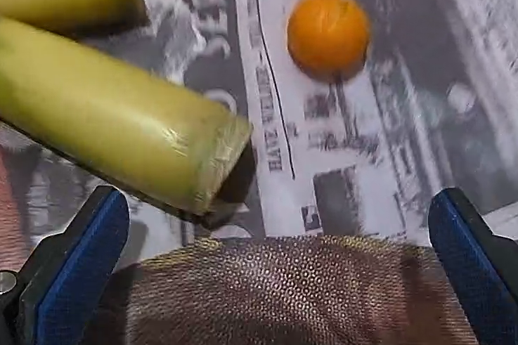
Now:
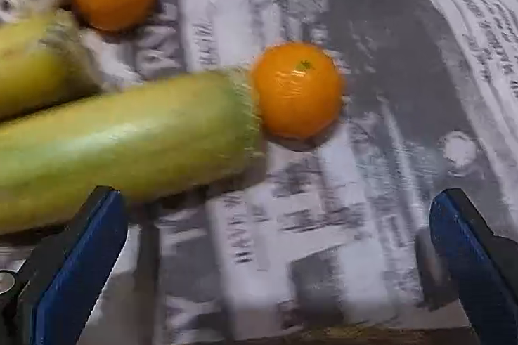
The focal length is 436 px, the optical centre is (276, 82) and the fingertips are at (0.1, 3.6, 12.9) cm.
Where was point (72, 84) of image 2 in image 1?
[127, 8]
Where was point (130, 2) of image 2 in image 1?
out of view
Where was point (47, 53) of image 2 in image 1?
out of view
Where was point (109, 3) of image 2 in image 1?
out of view
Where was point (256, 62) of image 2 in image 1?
[292, 9]
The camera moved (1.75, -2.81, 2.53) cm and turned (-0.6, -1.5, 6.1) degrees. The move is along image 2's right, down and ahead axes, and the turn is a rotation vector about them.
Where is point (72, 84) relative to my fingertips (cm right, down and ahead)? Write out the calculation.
Match in image 1: (127, 8)
Lens distortion: too large to triangulate
Estimated depth ≈ 14.3 cm
Right of the camera ≈ -7.2 cm
Down from the camera ≈ 0.1 cm
Offset = (right, down, depth) − fingertips = (-7.2, 0.1, 14.3) − (0.1, 3.6, 12.9) = (-7.3, -3.5, 1.4) cm
Between the fingers? no
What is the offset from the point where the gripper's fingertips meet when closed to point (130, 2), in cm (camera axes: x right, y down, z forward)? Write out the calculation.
Match in image 1: out of view, so can't triangulate
Estimated depth ≈ 16.4 cm
Right of the camera ≈ -5.8 cm
Down from the camera ≈ -3.2 cm
Offset = (right, down, depth) − fingertips = (-5.8, -3.2, 16.4) − (0.1, 3.6, 12.9) = (-5.9, -6.8, 3.5) cm
Between the fingers? no
